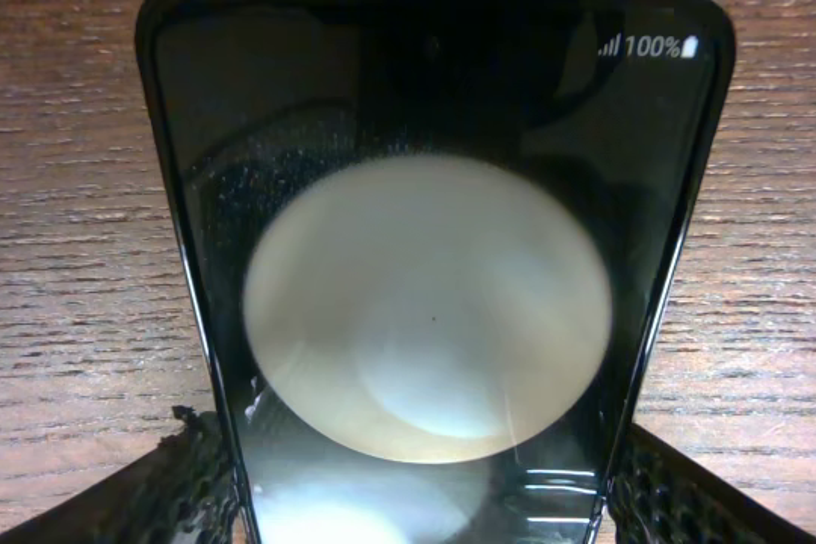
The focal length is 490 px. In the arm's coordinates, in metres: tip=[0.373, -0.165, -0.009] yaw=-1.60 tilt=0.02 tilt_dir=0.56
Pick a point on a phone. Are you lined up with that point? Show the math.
Phone: pixel (319, 95)
Where the gripper would land: (428, 446)
Gap right in the image: about -0.014 m
Gap up in the image: about 0.066 m
Image right, in the arm's axes = (cos(yaw), sin(yaw)) = (cos(-1.60), sin(-1.60)) = (-0.029, -1.000)
Image up, in the arm's axes = (-sin(yaw), cos(yaw)) = (1.000, -0.029)
Move = gap right * image right + gap up * image up = -0.014 * (-0.029, -1.000) + 0.066 * (1.000, -0.029) = (0.066, 0.012) m
New position = tip + move = (0.373, -0.165) + (0.066, 0.012) = (0.439, -0.153) m
Distance to move = sqrt(0.066^2 + 0.012^2) = 0.067 m
Lined up (within 0.02 m)? 0.067 >= 0.02, so no
